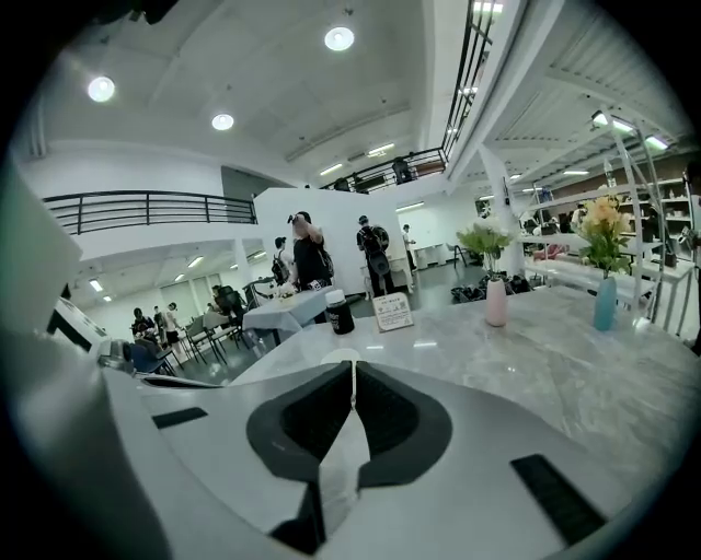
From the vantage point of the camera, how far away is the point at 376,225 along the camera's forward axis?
339.7 cm

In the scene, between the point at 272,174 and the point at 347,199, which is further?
the point at 272,174

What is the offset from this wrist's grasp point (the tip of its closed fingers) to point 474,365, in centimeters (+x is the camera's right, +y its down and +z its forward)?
(25.4, 11.7, 16.8)

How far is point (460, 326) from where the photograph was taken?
43.1 centimetres

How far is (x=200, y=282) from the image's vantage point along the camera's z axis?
12.861 ft

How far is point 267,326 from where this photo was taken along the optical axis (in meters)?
1.310

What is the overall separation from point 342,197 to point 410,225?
241.1 cm

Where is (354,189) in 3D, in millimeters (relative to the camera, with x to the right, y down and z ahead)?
(-2, -3079, 5019)

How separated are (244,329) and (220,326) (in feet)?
5.465

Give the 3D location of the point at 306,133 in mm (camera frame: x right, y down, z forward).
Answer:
(-1706, -5287, 4551)

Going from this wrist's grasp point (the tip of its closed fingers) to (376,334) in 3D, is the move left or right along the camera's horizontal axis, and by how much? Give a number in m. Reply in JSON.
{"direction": "right", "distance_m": 0.081}

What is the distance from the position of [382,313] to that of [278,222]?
4396 millimetres

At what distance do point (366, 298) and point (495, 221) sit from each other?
320.6 cm

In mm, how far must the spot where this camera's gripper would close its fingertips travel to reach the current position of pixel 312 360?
422

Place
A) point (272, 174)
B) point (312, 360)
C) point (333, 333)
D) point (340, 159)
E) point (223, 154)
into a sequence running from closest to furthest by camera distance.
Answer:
point (312, 360)
point (333, 333)
point (223, 154)
point (272, 174)
point (340, 159)

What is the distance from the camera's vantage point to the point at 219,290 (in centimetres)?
274.0

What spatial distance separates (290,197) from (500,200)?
174.76 inches

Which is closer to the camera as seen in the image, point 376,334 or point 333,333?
point 376,334

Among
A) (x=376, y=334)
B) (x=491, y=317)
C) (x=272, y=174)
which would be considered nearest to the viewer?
(x=491, y=317)

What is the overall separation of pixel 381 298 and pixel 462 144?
377.8cm

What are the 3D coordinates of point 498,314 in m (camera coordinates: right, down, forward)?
(0.381, 0.083, 0.351)

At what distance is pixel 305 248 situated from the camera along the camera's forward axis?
185.2 cm

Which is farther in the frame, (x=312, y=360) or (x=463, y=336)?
(x=312, y=360)

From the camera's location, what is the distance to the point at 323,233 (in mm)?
3739

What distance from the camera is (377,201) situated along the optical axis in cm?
344.8

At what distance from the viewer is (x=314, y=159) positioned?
230.72 inches

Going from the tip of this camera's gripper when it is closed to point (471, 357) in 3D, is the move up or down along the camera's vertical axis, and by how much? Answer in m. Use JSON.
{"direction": "down", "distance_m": 0.110}
